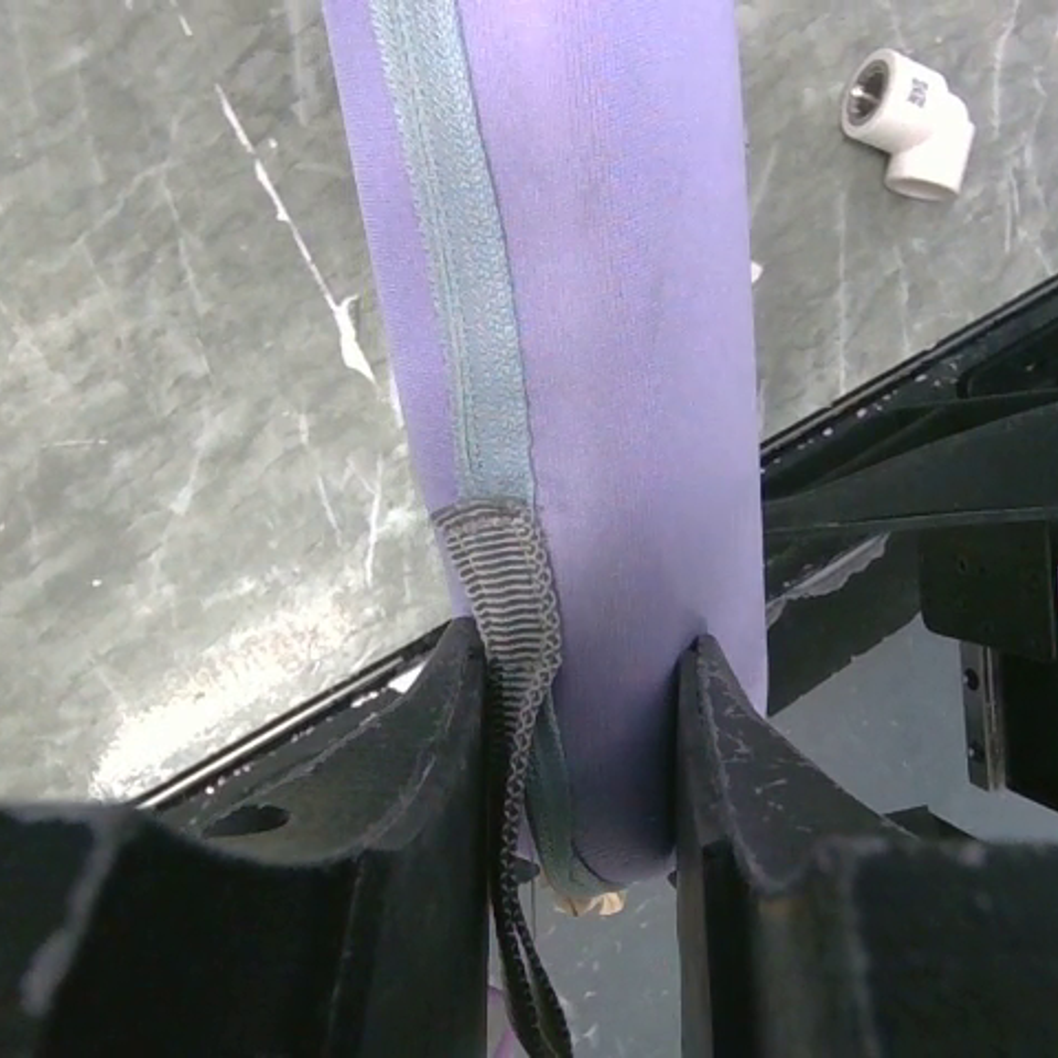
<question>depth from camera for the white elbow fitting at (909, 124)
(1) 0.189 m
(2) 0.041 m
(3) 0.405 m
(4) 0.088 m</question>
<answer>3</answer>
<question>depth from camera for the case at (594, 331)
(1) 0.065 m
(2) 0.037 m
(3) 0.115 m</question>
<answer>3</answer>
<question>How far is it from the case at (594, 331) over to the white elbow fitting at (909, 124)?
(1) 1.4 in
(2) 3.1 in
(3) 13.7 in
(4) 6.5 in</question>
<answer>3</answer>
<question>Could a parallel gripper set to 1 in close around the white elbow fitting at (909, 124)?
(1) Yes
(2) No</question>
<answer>2</answer>
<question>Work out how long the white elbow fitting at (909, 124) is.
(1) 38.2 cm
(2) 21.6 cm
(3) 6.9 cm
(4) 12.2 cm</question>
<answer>3</answer>
